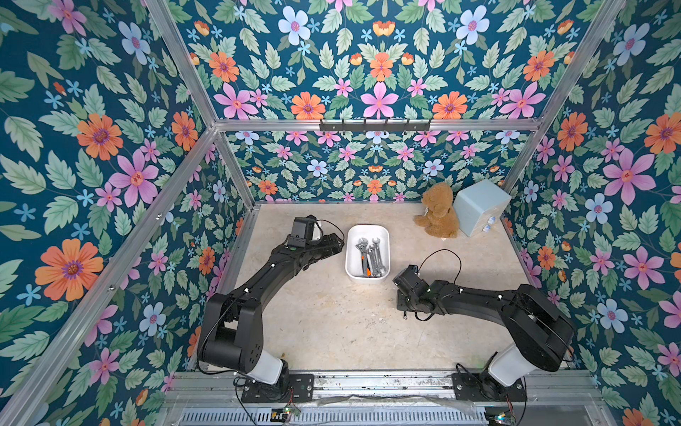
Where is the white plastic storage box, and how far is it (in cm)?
(353, 255), 104.3 cm
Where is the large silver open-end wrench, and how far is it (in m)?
(380, 269), 0.986 m
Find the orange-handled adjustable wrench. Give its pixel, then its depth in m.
(362, 244), 1.061 m
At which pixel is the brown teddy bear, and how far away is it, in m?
(439, 219), 1.037 m
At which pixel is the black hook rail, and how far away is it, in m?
(363, 126), 0.940 m
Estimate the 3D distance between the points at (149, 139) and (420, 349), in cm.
99.0
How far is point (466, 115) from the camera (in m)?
0.94
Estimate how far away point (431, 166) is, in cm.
112.0
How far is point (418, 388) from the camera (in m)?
0.76
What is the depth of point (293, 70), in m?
0.82
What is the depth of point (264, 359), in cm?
56.5
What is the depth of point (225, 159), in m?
1.05
